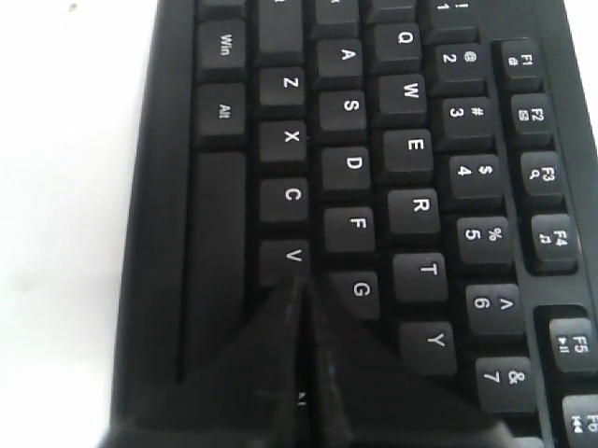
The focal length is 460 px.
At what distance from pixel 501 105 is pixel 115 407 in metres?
0.15

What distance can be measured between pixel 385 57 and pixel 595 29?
8.0cm

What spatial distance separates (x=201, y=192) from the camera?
14.3 centimetres

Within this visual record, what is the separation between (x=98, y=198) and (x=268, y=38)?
0.08 meters

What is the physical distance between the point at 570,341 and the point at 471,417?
8.6cm

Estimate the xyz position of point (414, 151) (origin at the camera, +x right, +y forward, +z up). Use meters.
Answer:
(0.036, 0.142, 0.017)

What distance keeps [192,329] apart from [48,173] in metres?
0.08

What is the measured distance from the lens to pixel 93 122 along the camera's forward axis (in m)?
0.17

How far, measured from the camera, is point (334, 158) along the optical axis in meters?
0.14

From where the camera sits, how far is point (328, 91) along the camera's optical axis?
0.496 ft

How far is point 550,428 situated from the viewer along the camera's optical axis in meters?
0.12

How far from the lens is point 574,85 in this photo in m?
0.15

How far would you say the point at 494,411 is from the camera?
0.12 m

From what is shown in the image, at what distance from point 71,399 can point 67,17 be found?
141mm

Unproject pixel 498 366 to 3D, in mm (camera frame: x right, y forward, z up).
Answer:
(53, 123, -43)

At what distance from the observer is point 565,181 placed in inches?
5.49

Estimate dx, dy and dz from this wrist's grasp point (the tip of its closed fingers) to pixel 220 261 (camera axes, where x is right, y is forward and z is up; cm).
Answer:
(-2.4, 1.5, 1.7)

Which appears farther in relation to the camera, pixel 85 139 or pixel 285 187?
pixel 85 139

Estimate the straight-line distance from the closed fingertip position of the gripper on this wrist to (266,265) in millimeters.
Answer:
24

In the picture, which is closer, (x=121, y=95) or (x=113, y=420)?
(x=113, y=420)

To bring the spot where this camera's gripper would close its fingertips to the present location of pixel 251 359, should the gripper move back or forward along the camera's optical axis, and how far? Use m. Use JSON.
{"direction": "back", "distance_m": 0.045}

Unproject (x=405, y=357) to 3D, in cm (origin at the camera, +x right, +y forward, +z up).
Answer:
(2.9, 12.5, -4.1)

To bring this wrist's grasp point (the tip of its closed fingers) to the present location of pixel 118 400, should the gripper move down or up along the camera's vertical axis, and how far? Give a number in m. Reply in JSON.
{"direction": "down", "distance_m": 0.022}

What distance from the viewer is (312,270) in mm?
134

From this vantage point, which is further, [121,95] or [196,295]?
[121,95]
